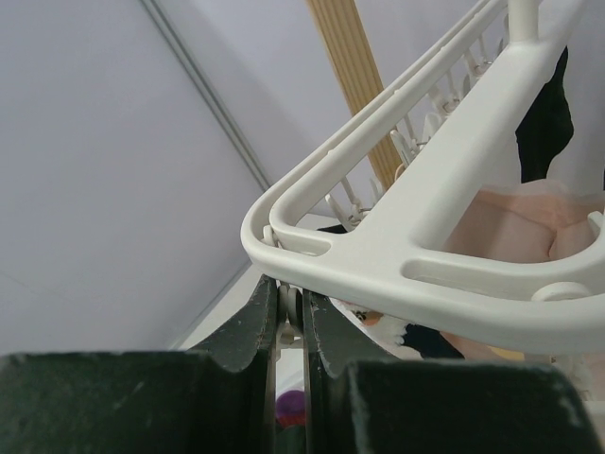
Input: As seen in the photo, which lies farther from the camera: the point at (264, 329) or the peg at (286, 331)? Use a full sentence.
Output: Depth comparison of the point at (264, 329) and the peg at (286, 331): the farther is the peg at (286, 331).
Input: As seen in the photo, which lies farther from the camera: the point at (224, 404) or the point at (600, 325)? Use a full sentence.
Output: Depth comparison of the point at (224, 404) and the point at (600, 325): the farther is the point at (600, 325).
Input: As seen in the photo, which lies farther from the camera: the point at (265, 330) or the point at (318, 291)? Use a full sentence.
Output: Depth comparison of the point at (265, 330) and the point at (318, 291): the farther is the point at (318, 291).
